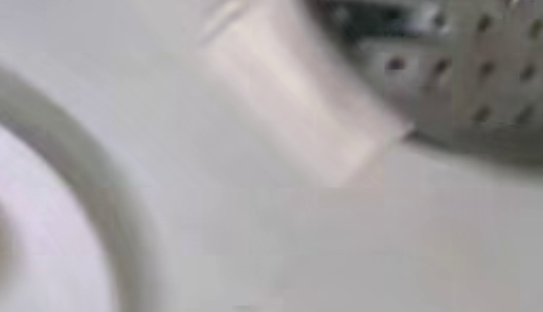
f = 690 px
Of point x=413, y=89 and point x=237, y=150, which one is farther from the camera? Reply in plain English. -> Ranking point x=237, y=150 and point x=413, y=89 by depth, the farther comes out as point x=237, y=150.
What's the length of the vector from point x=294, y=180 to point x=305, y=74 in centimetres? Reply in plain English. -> Point x=294, y=180 and point x=305, y=74 sit about 21.7cm from each other.
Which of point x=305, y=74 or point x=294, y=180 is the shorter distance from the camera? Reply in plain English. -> Of point x=305, y=74 and point x=294, y=180, nearest the camera position is point x=305, y=74.
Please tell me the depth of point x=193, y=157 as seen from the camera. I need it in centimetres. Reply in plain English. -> Along the camera's viewing axis, point x=193, y=157 is 47.7cm out.
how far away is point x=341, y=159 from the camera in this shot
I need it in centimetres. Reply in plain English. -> From the look of it, point x=341, y=159 is 29.0cm from the camera.
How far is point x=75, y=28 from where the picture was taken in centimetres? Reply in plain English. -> Point x=75, y=28 appears at a camera distance of 45.7cm.
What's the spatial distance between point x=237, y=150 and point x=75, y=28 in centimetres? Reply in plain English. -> Measured point to point, point x=237, y=150 and point x=75, y=28 are 12.6cm apart.
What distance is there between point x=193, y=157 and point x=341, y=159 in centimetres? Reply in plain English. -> The segment joining point x=193, y=157 and point x=341, y=159 has a length of 20.3cm.
